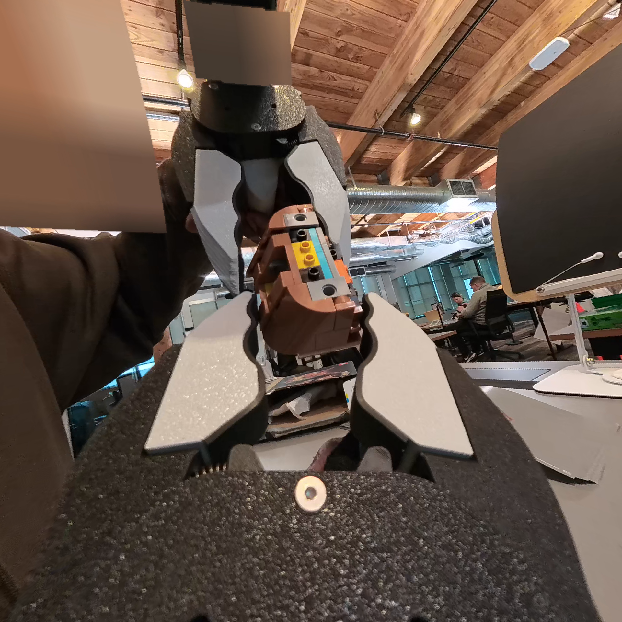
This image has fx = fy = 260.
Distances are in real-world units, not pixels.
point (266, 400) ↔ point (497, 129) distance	5431 mm
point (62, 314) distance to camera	267 mm
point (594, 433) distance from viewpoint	280 mm
